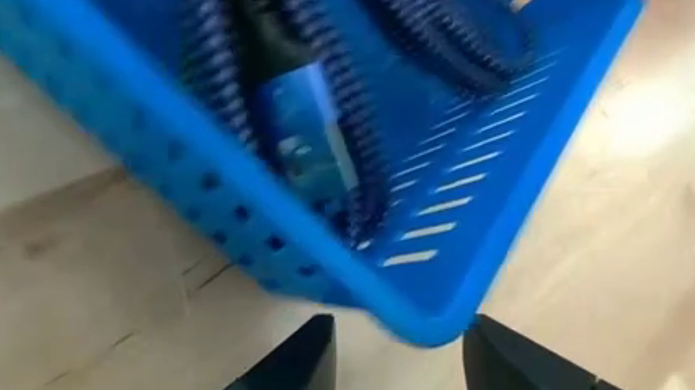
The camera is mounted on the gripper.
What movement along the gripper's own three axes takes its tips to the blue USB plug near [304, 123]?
0.8 in to the left, 1.8 in up and 0.0 in back in the gripper frame.
